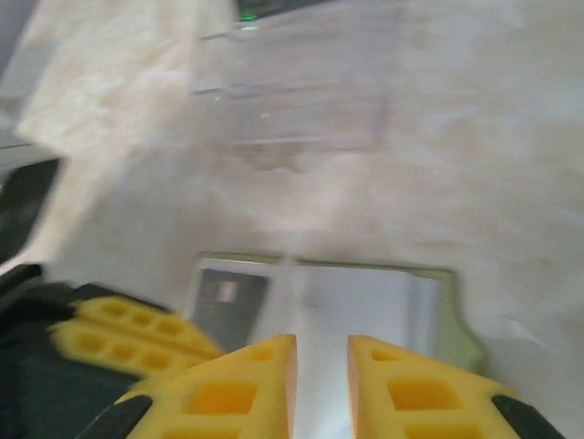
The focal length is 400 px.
Lining my fingers up with the pale translucent grey card at (290, 89) takes a sideways move of two centimetres to the left.
In the end effector frame, the vertical misalignment between the approach axis and the pale translucent grey card at (290, 89) is three centimetres up.
